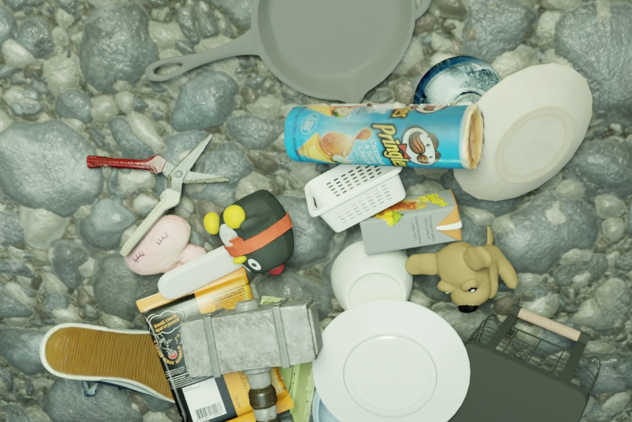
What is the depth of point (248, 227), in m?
0.866
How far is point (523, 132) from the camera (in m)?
0.829
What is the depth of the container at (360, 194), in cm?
89.4
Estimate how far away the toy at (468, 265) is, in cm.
90.1
